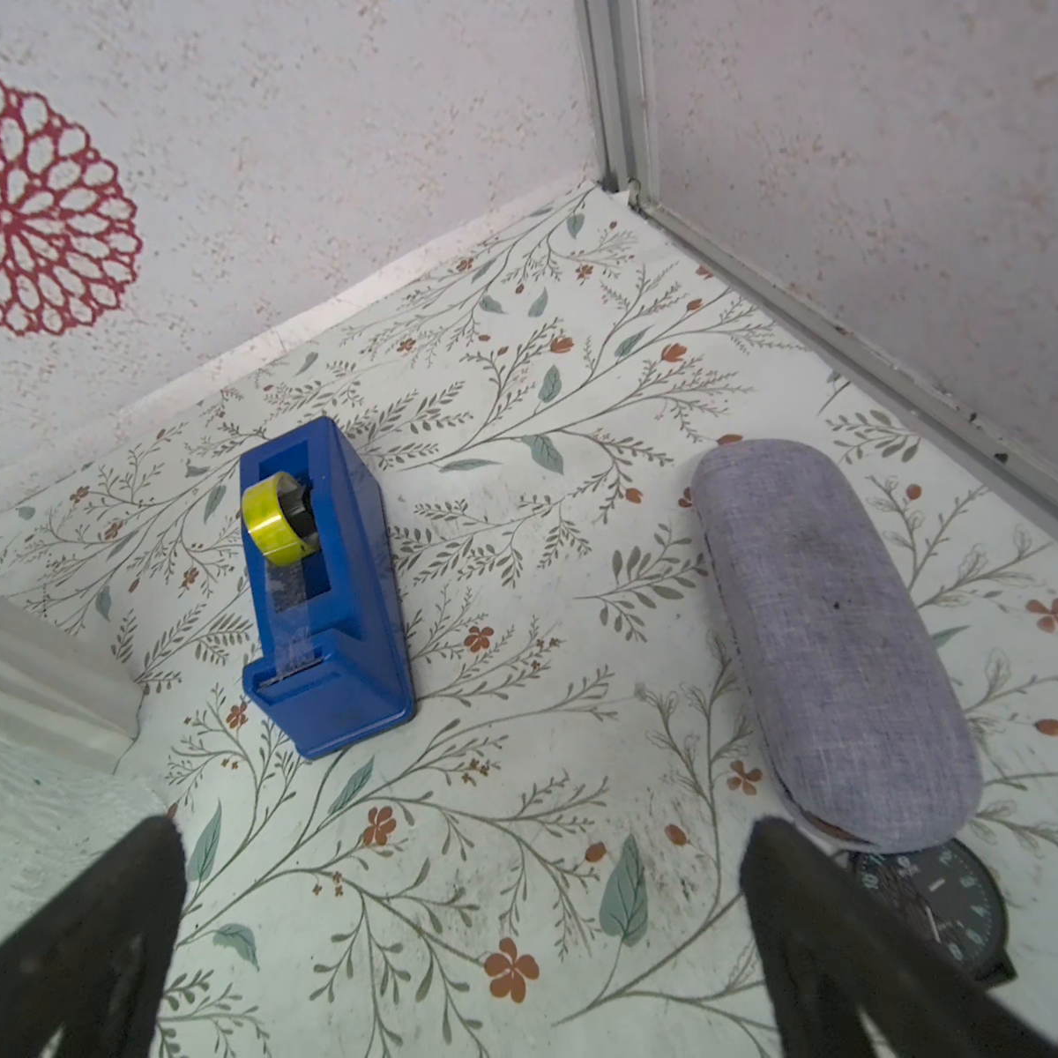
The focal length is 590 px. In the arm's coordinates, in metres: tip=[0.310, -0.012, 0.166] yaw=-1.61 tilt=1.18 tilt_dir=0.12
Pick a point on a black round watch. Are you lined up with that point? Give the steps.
Black round watch: at (937, 904)
Spot straight below the gripper: (625, 958)
Error right in the picture ≈ 0.098 m
Error up in the picture ≈ 0.010 m
Picture right, in the arm's axes = (cos(yaw), sin(yaw)) = (cos(-1.61), sin(-1.61)) = (-0.039, -0.999)
Picture up, in the arm's axes = (-sin(yaw), cos(yaw)) = (0.999, -0.039)
Move = error right × picture right + error up × picture up = 0.098 × (-0.039, -0.999) + 0.010 × (0.999, -0.039) = (0.006, -0.098) m
New position = tip + move = (0.310, -0.012) + (0.006, -0.098) = (0.316, -0.110) m
Distance to move = √(0.006² + (-0.098)²) = 0.098 m
Lined up (within 0.02 m)? 0.098 ≥ 0.02, so no
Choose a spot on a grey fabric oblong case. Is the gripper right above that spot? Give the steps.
Grey fabric oblong case: at (826, 631)
Spot straight below the gripper: (625, 958)
Error right in the picture ≈ 0.088 m
Error up in the picture ≈ 0.081 m
Picture right, in the arm's axes = (cos(yaw), sin(yaw)) = (cos(-1.61), sin(-1.61)) = (-0.039, -0.999)
Picture up, in the arm's axes = (-sin(yaw), cos(yaw)) = (0.999, -0.039)
Move = error right × picture right + error up × picture up = 0.088 × (-0.039, -0.999) + 0.081 × (0.999, -0.039) = (0.077, -0.091) m
New position = tip + move = (0.310, -0.012) + (0.077, -0.091) = (0.387, -0.103) m
Distance to move = √(0.077² + (-0.091)²) = 0.119 m
Lined up (within 0.02 m)? 0.119 ≥ 0.02, so no
